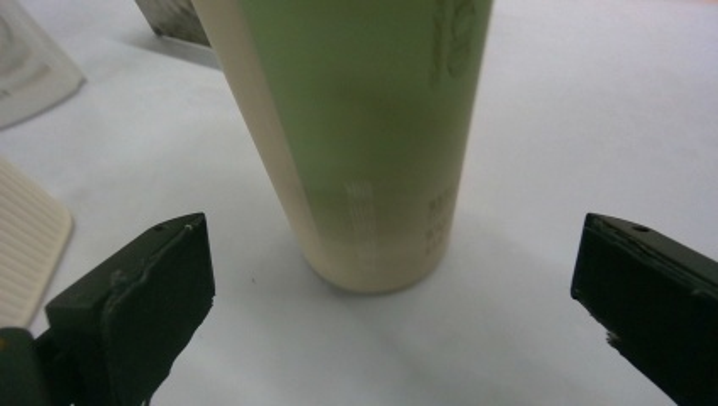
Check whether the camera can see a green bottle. yep
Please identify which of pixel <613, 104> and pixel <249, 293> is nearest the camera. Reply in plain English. Looking at pixel <613, 104> and pixel <249, 293>, the camera sits closer to pixel <249, 293>.
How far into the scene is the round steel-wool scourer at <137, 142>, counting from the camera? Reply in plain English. I'd need a view that shows the round steel-wool scourer, and this one doesn't.
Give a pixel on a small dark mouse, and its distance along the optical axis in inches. I don't see the small dark mouse anywhere in the frame.
